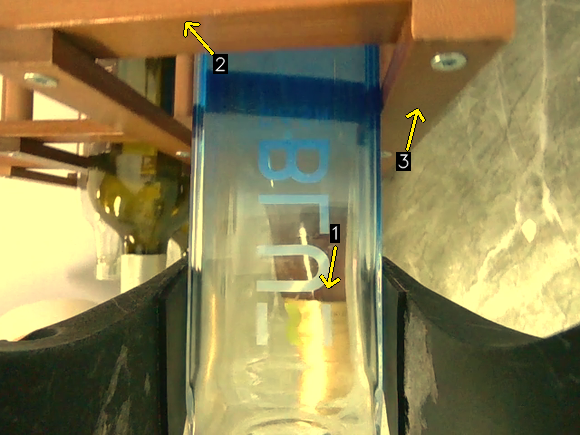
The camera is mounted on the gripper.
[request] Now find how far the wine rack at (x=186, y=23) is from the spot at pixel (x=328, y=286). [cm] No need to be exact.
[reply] It's about 8 centimetres.
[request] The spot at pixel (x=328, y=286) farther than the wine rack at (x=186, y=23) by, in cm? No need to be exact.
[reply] It's 2 centimetres deeper.
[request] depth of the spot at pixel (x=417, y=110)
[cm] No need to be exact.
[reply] I'd estimate 12 centimetres.
